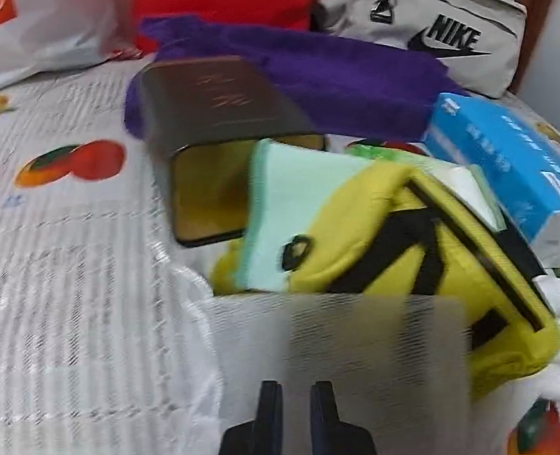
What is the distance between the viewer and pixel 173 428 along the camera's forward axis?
0.13 metres

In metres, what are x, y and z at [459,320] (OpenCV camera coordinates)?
(0.060, 0.030, 0.121)

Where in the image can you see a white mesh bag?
[339,361]

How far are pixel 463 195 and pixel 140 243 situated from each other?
0.556 feet

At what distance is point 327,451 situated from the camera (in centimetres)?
7.5

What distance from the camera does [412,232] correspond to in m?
0.13

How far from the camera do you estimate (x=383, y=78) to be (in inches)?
18.20

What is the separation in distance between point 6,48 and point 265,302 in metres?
0.39

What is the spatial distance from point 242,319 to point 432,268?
2.75 inches

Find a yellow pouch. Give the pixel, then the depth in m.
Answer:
[430,258], 0.133 m

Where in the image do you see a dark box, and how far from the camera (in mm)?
(223, 128), 181 mm

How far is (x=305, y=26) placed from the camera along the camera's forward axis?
48.8cm

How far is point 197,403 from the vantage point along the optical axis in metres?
0.14

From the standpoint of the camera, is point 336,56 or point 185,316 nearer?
point 185,316

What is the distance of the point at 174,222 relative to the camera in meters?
0.20

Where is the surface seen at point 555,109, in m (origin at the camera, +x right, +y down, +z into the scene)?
(0.556, -0.271, 0.649)

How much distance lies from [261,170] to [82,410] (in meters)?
0.13

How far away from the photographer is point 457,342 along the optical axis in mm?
119

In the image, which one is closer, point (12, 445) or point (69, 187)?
point (12, 445)

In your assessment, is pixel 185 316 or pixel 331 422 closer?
pixel 331 422
